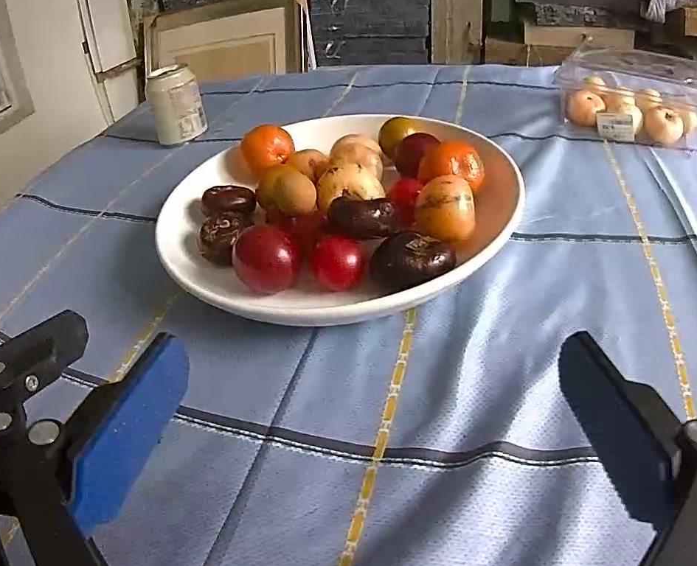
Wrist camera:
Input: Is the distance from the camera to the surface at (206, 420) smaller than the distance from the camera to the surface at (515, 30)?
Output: Yes.
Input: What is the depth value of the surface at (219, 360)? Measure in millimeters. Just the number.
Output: 247
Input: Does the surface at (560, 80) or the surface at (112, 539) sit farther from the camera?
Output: surface at (560, 80)
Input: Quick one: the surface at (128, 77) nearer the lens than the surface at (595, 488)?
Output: No.
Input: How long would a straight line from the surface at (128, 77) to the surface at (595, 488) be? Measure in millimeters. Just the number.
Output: 1776
